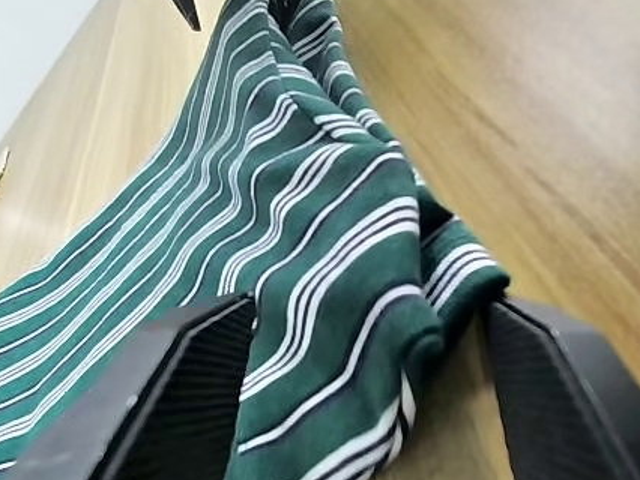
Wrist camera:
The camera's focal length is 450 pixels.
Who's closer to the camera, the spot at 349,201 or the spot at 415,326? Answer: the spot at 415,326
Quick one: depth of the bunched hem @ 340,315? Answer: 11.6 centimeters
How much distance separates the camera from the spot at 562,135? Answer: 11.6 centimeters
